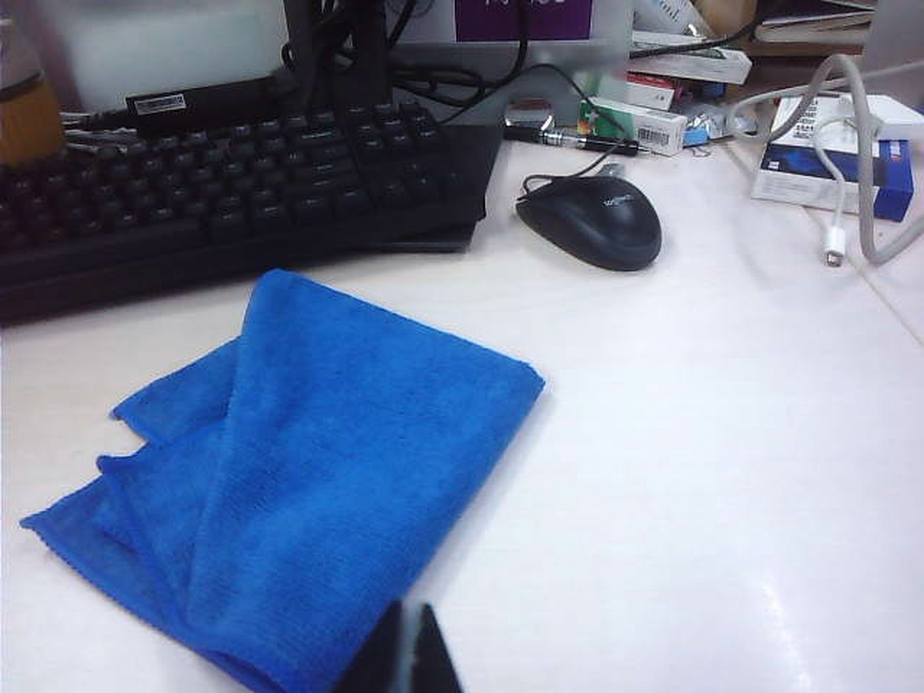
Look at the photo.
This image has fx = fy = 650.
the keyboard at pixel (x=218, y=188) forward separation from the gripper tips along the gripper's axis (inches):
13.1
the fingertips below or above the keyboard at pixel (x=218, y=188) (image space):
below
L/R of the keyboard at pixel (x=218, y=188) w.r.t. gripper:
left
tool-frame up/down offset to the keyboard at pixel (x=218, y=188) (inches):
1.2 down
